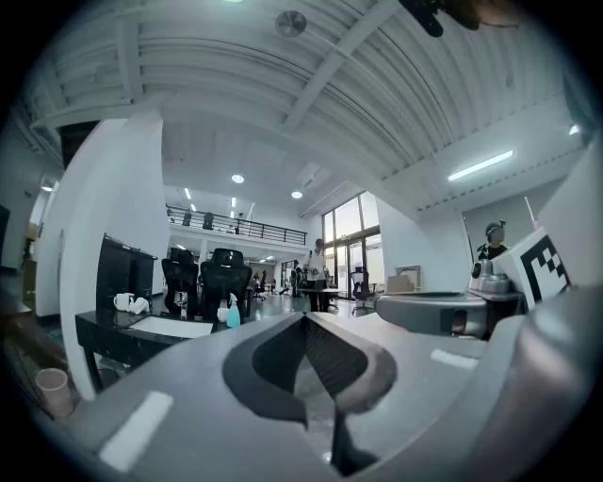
> What's the depth to the spot at pixel <329, 133>? [feet] Leave out the unit.
4.9
> From the camera's point of view, which is nearer: the spot at pixel <350, 306> or the spot at pixel <431, 273>?
spot at pixel <431, 273>
> Say the depth of the spot at pixel <215, 167>. [feet] Leave out the unit.
17.1
> What is the depth value of the spot at pixel <189, 201>? [feet] Leave out the unit.
19.4
> Please report the distance between the lens and the spot at pixel <191, 134>. [feet] Leave out the unit.
11.9
> Distance from the spot at pixel <350, 306> to the spot at pixel <329, 133>? [feet] Leave out the unit.
14.5
> Depth reading at the spot at pixel <357, 257>? [feet] Leave out the unit.
17.2
